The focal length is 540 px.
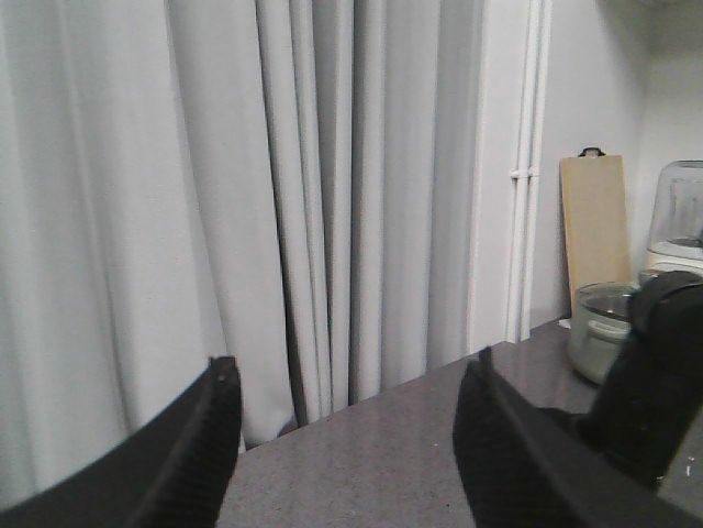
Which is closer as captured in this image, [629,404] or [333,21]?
[629,404]

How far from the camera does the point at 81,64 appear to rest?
56.4 cm

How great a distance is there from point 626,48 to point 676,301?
3.727 ft

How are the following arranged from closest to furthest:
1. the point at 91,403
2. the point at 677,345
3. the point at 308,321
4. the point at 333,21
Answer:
1. the point at 677,345
2. the point at 91,403
3. the point at 333,21
4. the point at 308,321

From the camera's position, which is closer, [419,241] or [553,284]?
[419,241]

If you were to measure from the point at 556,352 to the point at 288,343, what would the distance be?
1.872ft

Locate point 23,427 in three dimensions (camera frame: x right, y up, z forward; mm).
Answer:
(-341, -192, 568)

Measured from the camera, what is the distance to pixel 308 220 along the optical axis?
77.3 centimetres

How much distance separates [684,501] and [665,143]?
982mm

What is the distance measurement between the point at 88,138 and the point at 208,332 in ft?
0.856

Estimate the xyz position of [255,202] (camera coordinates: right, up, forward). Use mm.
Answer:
(-130, 53, 727)

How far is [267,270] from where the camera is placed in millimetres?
759

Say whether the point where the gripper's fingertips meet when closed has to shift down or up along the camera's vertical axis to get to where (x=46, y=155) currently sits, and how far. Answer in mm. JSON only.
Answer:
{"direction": "up", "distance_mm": 119}

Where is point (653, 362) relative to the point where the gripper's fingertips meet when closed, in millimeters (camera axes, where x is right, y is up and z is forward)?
(186, -41, 220)

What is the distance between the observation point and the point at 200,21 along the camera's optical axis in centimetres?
64.0

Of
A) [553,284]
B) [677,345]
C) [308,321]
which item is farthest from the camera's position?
[553,284]

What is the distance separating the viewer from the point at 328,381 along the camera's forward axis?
0.855 metres

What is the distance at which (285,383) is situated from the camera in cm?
81.6

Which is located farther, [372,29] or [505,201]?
[505,201]

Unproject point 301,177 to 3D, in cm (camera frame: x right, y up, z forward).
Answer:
(-7.1, 9.0, 75.5)

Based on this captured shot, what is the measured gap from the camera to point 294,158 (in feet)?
2.413

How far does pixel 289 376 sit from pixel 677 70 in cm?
118.3

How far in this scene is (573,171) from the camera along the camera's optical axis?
1194 mm

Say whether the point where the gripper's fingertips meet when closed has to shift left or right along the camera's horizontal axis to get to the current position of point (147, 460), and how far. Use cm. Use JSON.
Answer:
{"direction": "left", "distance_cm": 2.7}

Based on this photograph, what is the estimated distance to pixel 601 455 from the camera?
35.7 cm

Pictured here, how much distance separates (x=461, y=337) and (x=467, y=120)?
416 millimetres

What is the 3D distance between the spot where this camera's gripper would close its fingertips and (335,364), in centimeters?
76.9
